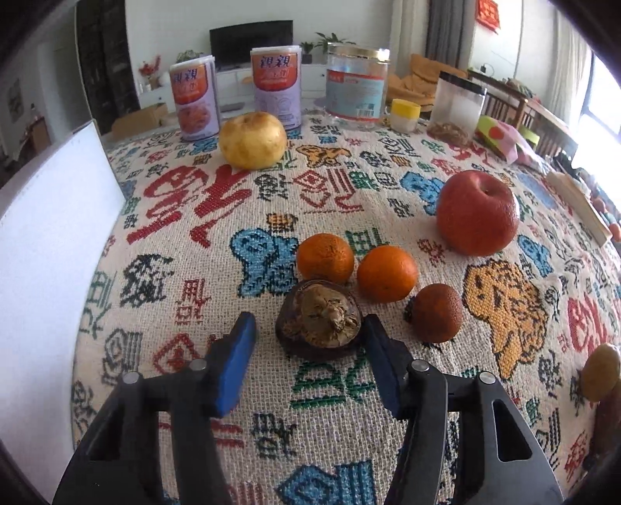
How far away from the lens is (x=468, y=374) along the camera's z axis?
10.0 centimetres

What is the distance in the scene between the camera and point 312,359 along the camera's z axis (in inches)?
4.13

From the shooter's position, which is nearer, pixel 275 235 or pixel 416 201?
pixel 275 235

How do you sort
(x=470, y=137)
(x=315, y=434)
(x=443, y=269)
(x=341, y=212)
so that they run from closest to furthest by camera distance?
(x=315, y=434) → (x=443, y=269) → (x=341, y=212) → (x=470, y=137)

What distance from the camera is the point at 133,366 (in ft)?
0.325

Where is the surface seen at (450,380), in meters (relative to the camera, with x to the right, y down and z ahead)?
(0.052, 0.045, 0.068)

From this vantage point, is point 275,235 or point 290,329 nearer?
point 290,329

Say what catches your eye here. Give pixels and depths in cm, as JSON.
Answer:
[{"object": "counter", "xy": [155, 272], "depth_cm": 14.1}]

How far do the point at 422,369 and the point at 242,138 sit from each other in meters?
0.206

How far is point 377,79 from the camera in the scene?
0.775ft

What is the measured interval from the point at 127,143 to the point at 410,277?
1.620 ft

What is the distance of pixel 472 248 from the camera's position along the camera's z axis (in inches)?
5.38

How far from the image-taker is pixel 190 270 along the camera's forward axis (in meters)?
0.143

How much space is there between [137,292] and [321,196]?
0.514 ft

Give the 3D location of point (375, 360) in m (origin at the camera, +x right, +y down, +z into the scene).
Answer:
(0.029, 0.044, 0.093)

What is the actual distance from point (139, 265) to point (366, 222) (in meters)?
0.172

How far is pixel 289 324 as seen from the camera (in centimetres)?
10.7

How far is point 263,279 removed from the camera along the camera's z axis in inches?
5.52
